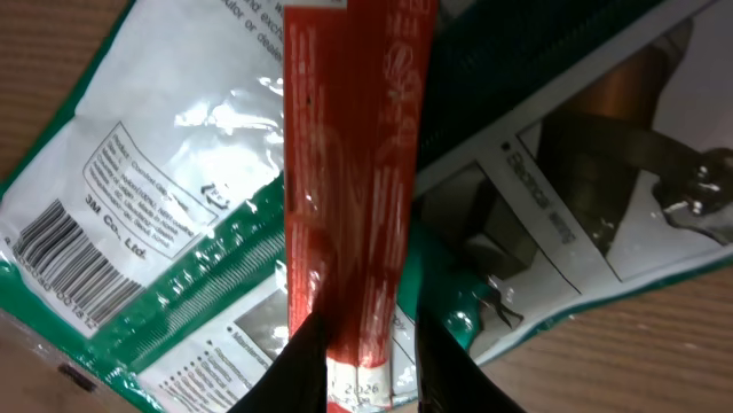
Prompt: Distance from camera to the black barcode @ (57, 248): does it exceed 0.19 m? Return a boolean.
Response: false

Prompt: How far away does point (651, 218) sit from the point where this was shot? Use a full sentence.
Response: The estimated depth of point (651, 218) from the camera is 0.084 m.

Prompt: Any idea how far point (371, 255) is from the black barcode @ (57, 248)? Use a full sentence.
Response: distance from point (371, 255) to the black barcode @ (57, 248) is roughly 0.105 m

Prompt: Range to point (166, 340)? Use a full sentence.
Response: From where the picture was taken, point (166, 340) is about 0.124 m away.

